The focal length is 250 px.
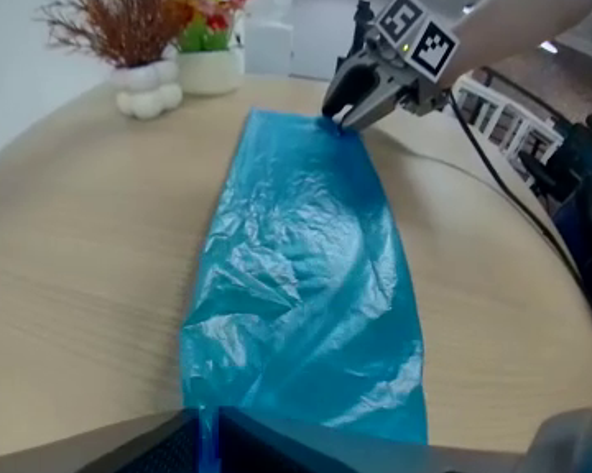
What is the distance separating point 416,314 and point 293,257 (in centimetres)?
9.9

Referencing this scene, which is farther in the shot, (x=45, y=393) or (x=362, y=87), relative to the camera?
(x=362, y=87)

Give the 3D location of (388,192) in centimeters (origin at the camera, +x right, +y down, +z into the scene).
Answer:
(10.0, -4.8, 28.2)

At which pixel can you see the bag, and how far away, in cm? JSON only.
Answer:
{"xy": [305, 276], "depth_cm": 17.8}

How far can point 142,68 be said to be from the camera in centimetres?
29.0

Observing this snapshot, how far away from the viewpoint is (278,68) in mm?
1392

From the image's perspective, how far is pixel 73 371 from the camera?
93mm

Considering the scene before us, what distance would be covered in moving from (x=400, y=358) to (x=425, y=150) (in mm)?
354

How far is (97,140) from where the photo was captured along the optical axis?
287mm

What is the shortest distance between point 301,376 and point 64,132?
1.669 ft

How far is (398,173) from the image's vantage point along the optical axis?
12.62 inches

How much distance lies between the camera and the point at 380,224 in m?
0.237

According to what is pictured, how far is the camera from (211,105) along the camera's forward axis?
0.398 meters

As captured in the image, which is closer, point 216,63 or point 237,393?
point 237,393

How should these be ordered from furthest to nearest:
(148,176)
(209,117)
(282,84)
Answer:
(282,84) > (209,117) > (148,176)

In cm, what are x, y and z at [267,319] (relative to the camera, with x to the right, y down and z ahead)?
(-1.6, 5.0, 14.7)

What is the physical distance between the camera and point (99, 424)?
3.15 inches

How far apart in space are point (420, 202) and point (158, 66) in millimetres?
391
